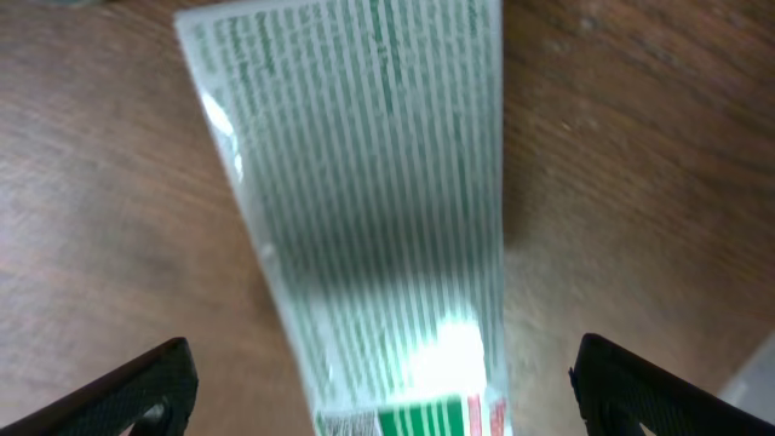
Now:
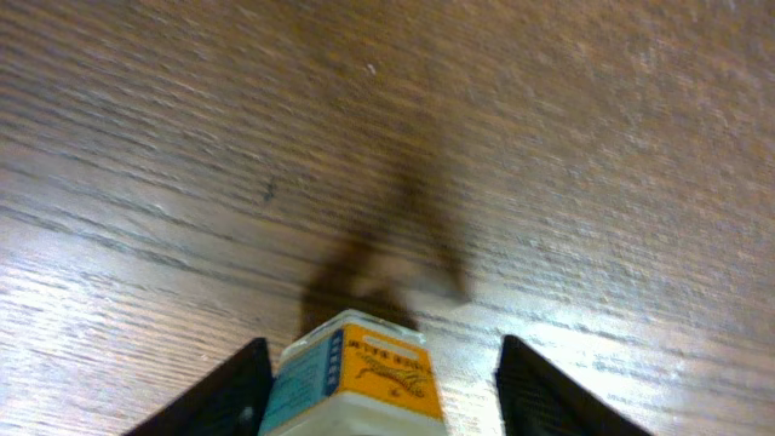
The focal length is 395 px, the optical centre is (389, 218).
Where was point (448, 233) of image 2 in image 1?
out of view
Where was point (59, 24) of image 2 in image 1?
out of view
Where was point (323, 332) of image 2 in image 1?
out of view
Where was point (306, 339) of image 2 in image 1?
out of view
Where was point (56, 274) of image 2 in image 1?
out of view
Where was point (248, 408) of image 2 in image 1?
on the gripper
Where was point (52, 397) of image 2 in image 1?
out of view
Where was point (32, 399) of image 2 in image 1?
out of view
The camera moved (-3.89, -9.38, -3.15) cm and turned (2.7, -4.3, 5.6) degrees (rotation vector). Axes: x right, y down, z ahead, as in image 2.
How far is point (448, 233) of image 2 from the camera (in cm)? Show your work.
Match in image 1: out of view, so can't triangulate
Depth ≈ 10.2 cm
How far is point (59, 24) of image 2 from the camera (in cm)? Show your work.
Match in image 1: out of view, so can't triangulate
Depth ≈ 8.2 cm
